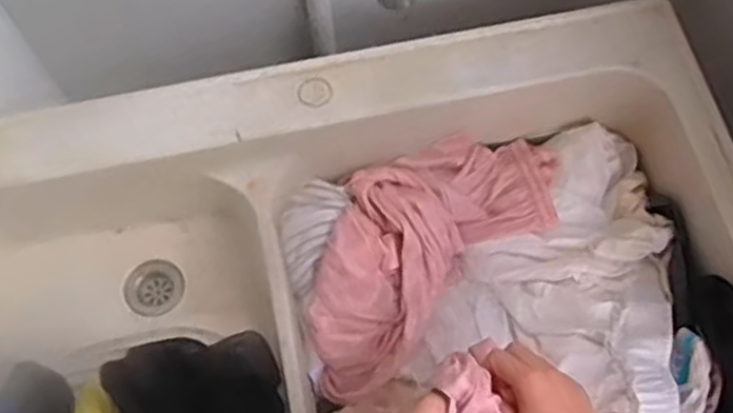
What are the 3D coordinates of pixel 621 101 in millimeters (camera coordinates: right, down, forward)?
(282, -115, 845)

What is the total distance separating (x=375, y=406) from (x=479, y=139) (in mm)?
326

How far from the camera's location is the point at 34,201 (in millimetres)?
812

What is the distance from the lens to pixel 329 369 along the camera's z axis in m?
0.802

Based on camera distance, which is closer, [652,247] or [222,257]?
[652,247]

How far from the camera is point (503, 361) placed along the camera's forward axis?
2.049 ft

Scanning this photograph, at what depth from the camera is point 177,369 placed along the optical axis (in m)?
0.744

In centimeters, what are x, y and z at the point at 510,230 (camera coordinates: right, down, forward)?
(15.8, 2.6, 84.0)

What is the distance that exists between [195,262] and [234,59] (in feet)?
0.856

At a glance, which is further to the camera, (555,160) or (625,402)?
(555,160)

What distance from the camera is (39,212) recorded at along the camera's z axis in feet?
2.674

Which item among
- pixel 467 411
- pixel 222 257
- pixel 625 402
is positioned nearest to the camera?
pixel 467 411

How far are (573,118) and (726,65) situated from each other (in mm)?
180

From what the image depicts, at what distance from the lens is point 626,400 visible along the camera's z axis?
2.283 feet

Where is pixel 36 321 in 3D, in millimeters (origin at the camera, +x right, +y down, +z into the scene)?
(-325, 115, 793)

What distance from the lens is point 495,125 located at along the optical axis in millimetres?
893

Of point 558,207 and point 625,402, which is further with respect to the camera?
point 558,207

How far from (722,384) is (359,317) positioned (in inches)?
14.17

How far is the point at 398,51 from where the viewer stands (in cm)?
83.9

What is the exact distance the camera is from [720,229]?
29.64 inches

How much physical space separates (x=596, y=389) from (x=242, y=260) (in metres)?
0.414

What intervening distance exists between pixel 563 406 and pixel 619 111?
395 millimetres

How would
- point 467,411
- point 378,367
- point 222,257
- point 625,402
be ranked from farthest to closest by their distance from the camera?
point 222,257 → point 378,367 → point 625,402 → point 467,411
